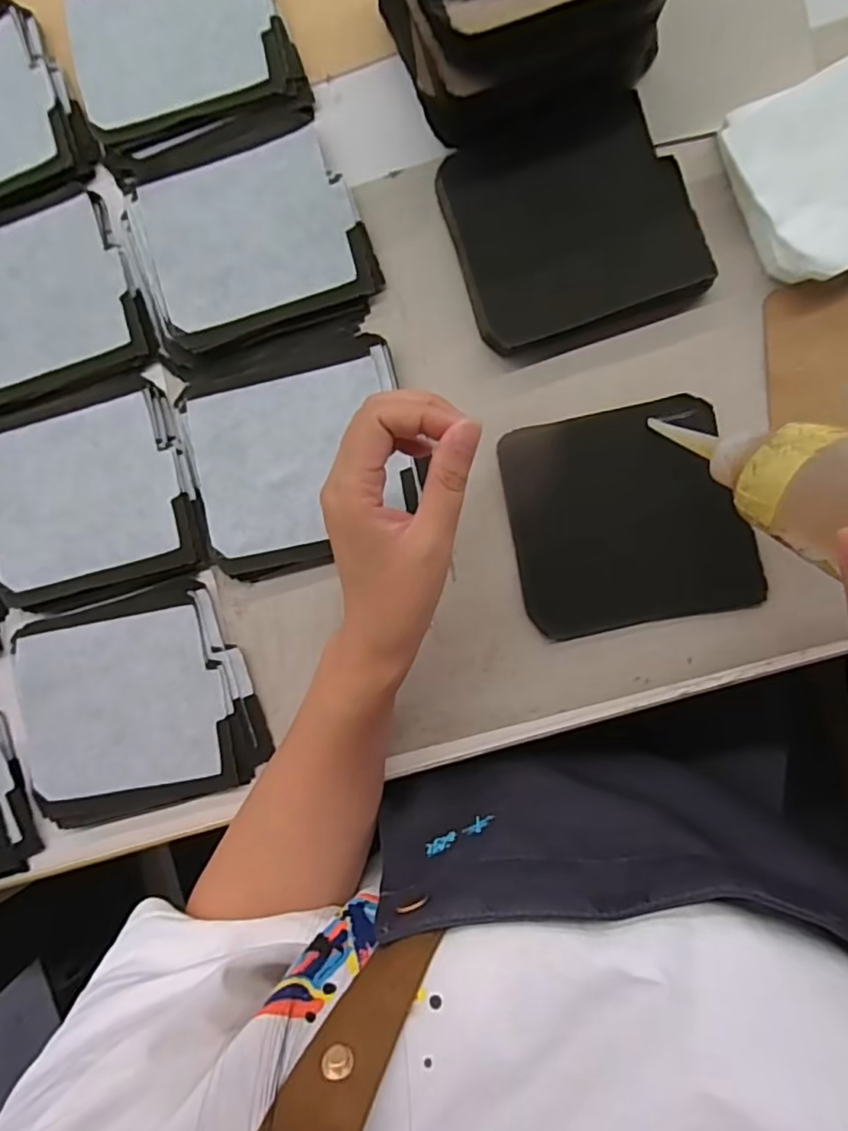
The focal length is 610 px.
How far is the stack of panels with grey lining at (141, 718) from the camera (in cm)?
39.4
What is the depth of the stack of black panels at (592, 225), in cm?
37.6
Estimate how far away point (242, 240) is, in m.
0.395
